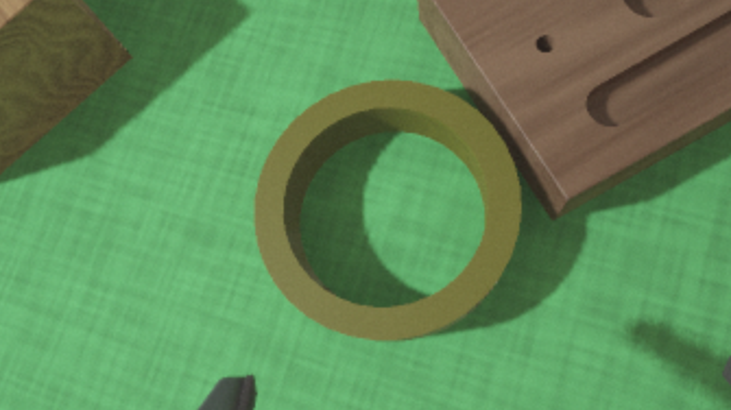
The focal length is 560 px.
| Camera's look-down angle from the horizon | 72° |
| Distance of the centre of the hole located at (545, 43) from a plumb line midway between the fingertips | 117 mm |
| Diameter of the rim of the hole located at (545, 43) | 7 mm |
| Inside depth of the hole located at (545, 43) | 8 mm |
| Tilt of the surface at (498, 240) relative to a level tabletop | 0° |
